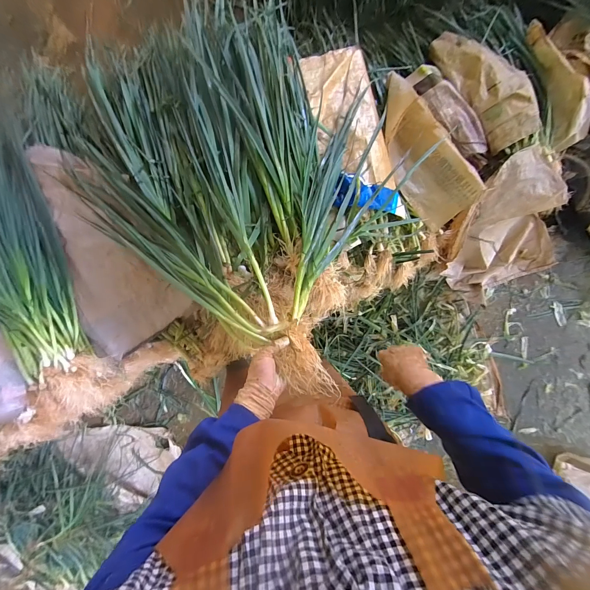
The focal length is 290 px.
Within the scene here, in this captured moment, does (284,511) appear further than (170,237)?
No

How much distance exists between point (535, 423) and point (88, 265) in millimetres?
2068

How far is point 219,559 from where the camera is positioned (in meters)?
0.219

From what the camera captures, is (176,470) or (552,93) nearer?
(176,470)

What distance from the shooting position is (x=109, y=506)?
1.350 meters

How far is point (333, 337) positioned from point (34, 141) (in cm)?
116.1

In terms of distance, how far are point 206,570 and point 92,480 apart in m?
1.578

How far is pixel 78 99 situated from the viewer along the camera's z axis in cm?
79.0

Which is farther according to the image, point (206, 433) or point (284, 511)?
point (206, 433)

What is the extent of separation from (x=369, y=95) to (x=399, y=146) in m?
0.175

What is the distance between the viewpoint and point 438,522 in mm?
227

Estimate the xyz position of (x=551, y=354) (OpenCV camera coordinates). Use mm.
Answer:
(1255, 293, 1424)

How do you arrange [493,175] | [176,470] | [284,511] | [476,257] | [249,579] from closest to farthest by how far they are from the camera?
[249,579]
[284,511]
[176,470]
[493,175]
[476,257]

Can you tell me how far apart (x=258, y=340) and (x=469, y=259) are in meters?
1.118

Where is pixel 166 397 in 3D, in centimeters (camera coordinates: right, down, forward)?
(-61.1, 49.0, 138.8)

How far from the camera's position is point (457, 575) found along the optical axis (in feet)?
0.639

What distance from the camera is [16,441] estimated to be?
0.841 m

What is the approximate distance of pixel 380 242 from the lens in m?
0.818

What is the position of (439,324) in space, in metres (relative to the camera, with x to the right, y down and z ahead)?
(0.668, 0.136, 1.349)

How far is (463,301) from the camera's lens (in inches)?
54.02

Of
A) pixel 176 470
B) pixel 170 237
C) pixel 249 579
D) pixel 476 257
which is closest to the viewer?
pixel 249 579

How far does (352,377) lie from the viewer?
52.38 inches

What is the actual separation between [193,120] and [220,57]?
0.181 metres
